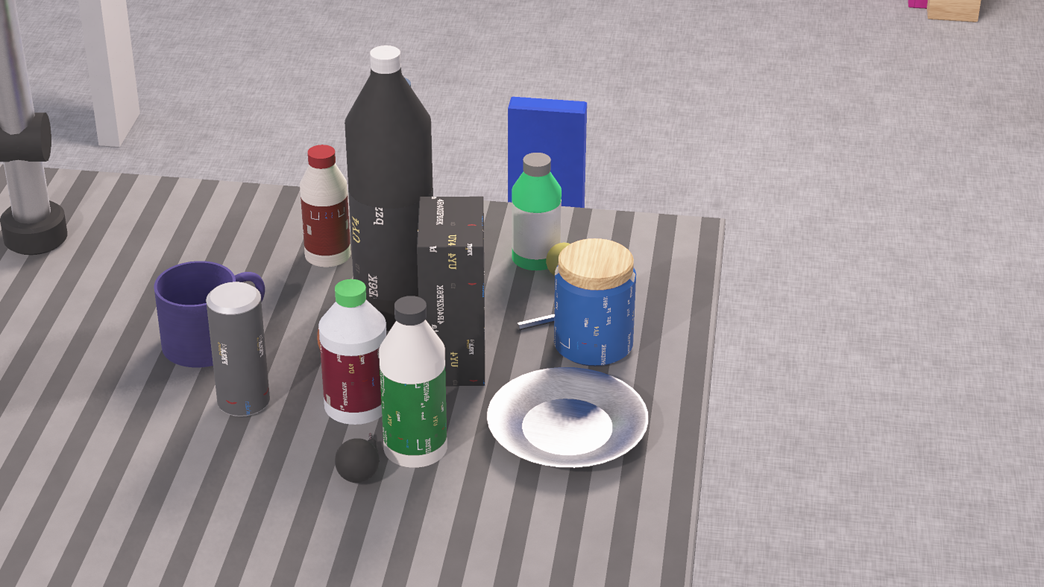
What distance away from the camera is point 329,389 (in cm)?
194.5

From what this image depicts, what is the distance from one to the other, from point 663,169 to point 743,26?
0.63 meters

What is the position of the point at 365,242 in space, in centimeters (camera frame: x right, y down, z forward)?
(-16.2, -5.3, 203.2)

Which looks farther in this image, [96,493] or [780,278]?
[780,278]

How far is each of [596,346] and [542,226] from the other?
194 mm

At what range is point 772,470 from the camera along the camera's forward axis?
298.4 centimetres

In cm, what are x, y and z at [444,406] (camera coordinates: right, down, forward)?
(-7.5, 10.9, 188.8)

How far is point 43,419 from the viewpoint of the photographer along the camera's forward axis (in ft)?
6.44

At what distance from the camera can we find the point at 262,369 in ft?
6.38

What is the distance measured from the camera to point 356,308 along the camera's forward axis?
190.1 centimetres

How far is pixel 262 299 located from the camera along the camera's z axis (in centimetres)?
208.1

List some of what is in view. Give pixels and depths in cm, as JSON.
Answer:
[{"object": "ball", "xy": [356, 460], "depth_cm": 185.5}]

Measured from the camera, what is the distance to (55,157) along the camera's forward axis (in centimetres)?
374.0

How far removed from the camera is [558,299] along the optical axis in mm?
2010

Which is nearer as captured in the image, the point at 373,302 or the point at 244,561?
the point at 244,561

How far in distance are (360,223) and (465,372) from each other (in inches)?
7.47

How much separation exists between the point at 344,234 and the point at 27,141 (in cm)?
35.8
